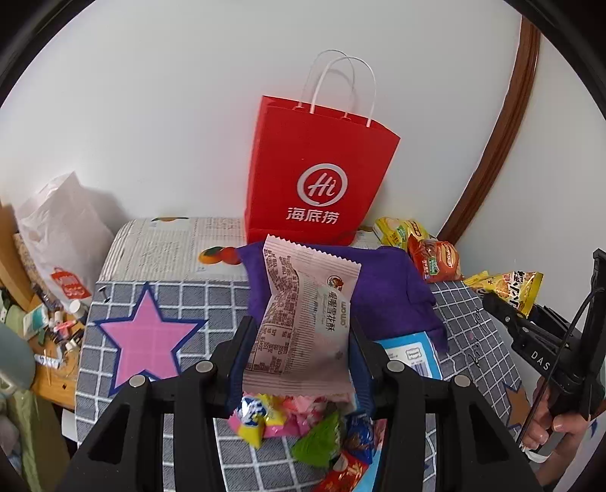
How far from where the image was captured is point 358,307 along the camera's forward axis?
40.2 centimetres

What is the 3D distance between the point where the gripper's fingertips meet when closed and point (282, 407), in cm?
16.3

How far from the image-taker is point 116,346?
24.4 cm

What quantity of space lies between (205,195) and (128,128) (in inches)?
8.85

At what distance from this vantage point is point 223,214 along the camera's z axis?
0.494 metres

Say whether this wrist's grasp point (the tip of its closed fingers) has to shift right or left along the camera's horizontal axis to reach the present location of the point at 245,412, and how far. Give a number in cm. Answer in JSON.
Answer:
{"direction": "left", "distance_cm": 5.4}

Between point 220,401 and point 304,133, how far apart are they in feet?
1.065

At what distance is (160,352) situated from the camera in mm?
266

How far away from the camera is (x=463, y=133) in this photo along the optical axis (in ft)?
1.470

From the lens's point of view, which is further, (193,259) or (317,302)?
(193,259)

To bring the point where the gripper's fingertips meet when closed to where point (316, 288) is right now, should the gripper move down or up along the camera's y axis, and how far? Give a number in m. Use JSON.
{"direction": "up", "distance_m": 0.023}

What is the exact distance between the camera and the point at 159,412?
0.194ft

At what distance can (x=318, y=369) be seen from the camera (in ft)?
0.302

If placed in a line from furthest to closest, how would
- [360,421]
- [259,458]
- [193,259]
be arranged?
[193,259], [360,421], [259,458]

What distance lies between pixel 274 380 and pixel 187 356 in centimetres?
24.9

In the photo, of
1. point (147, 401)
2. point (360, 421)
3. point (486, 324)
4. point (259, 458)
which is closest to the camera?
point (147, 401)

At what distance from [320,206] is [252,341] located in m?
0.337

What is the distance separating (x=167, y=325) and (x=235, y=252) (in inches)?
7.53

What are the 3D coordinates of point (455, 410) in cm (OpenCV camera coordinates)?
(4.8, 4.5, 4.8)

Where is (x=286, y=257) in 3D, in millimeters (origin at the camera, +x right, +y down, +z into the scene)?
(-6, -3, 117)

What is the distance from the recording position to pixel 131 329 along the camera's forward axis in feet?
0.888

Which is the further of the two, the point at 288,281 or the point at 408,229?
the point at 408,229

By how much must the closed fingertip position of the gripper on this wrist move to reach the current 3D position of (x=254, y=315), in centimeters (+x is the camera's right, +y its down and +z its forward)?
(-6.1, 3.8, 18.4)

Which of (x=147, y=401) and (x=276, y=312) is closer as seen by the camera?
(x=147, y=401)

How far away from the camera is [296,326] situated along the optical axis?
9.6cm

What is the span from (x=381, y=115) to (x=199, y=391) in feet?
1.739

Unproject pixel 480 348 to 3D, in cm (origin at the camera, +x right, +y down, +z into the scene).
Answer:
(41.6, 19.5, 38.4)
